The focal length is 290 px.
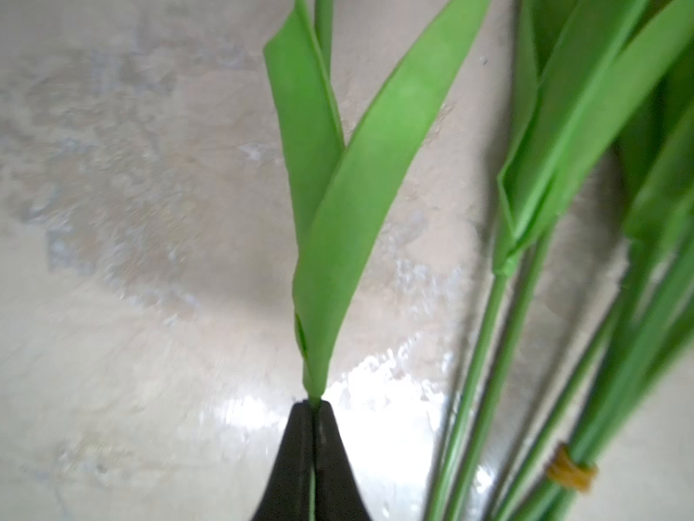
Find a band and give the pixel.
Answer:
(571, 469)

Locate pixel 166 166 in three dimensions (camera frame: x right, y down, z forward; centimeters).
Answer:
(-7.8, -3.8, 11.7)

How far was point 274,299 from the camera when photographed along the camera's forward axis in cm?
12.9

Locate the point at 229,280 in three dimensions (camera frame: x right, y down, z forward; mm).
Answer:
(-53, 8, 125)

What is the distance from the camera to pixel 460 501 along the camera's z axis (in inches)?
5.85

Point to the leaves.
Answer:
[329,203]

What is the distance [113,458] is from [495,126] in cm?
22.4

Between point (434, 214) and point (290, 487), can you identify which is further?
point (434, 214)

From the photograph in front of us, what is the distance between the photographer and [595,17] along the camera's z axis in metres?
0.101

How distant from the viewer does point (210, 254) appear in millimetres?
123

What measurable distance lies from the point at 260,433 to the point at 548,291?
145 mm

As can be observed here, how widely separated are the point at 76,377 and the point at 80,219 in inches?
2.70

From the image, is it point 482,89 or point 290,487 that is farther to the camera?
point 482,89

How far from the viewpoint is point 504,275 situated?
0.128 metres

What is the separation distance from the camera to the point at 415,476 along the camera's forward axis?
146 mm

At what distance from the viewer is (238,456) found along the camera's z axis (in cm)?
13.5

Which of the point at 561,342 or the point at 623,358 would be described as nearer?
the point at 623,358

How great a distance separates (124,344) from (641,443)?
24.4cm

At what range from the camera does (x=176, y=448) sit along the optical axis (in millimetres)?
131
